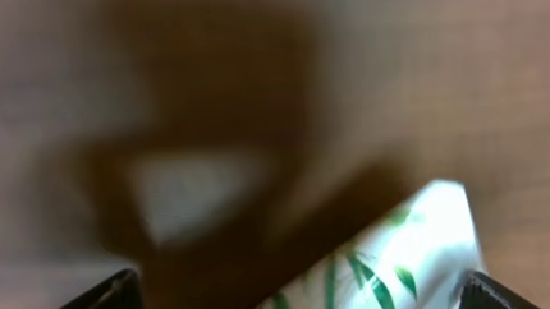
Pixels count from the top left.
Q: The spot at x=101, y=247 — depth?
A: Close to 104 mm.
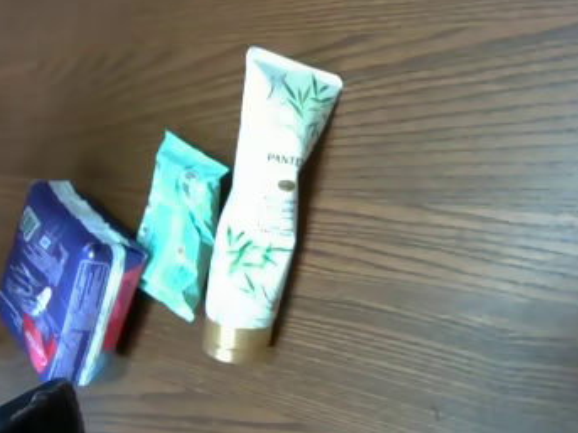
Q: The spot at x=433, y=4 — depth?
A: Close to 364 mm.
